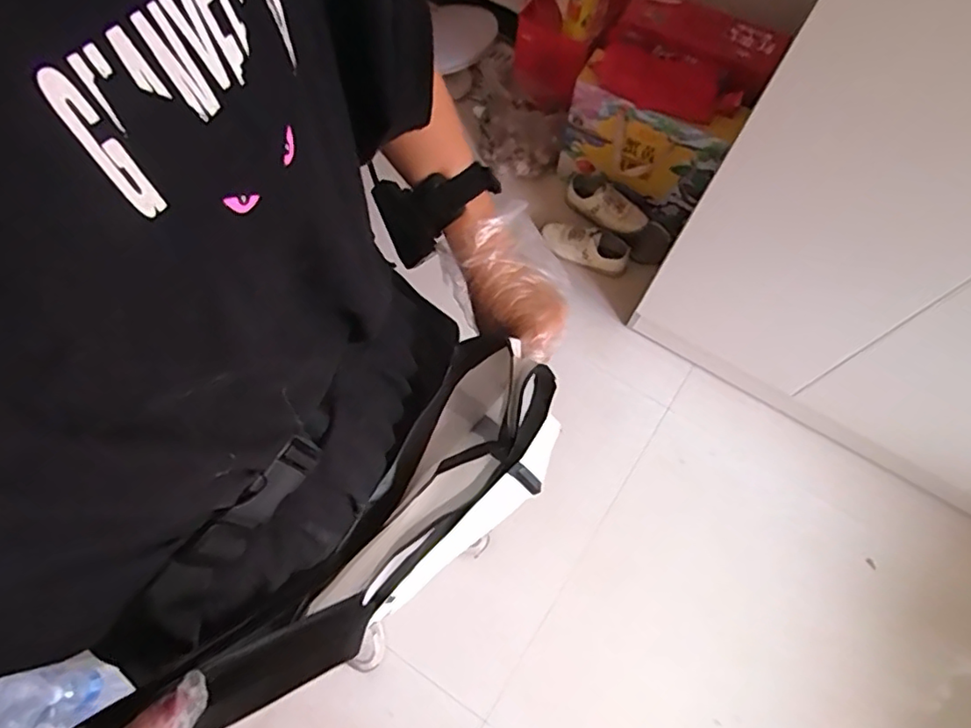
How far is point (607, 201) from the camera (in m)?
1.40
